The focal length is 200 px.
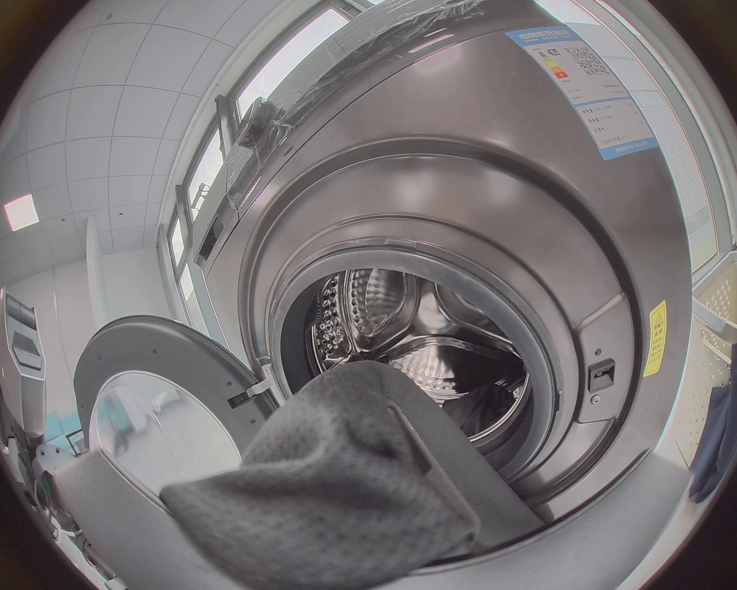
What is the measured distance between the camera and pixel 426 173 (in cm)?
11.4

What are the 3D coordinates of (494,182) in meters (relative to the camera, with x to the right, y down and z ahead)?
(0.074, -0.066, 0.096)

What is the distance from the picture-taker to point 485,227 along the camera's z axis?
10.8 centimetres

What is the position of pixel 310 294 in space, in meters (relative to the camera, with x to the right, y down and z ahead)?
(-0.065, 0.000, 0.217)

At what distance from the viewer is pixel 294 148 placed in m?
0.145

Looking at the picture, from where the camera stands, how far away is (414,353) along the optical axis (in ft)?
1.572

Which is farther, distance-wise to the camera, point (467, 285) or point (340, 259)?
point (340, 259)

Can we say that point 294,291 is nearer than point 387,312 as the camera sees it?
Yes

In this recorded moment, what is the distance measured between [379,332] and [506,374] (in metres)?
0.324

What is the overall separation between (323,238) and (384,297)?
0.326 metres

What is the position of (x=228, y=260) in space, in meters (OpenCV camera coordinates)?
(-0.200, -0.048, 0.246)

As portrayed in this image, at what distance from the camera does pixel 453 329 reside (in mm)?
406

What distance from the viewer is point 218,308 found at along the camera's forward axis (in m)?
0.308

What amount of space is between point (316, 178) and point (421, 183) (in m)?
0.088

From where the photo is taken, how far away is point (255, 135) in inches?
5.95

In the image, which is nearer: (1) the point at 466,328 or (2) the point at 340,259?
(2) the point at 340,259

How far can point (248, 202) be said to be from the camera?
0.623 ft

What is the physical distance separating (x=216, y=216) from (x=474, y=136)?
0.996ft

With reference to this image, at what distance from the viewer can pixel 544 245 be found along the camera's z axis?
0.092 meters

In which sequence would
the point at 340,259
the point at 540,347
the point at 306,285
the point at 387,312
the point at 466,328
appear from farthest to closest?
1. the point at 387,312
2. the point at 466,328
3. the point at 306,285
4. the point at 340,259
5. the point at 540,347

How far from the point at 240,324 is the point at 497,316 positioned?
329mm

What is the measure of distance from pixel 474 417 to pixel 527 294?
0.991ft

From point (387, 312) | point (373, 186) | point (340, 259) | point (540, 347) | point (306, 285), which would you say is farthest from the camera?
point (387, 312)
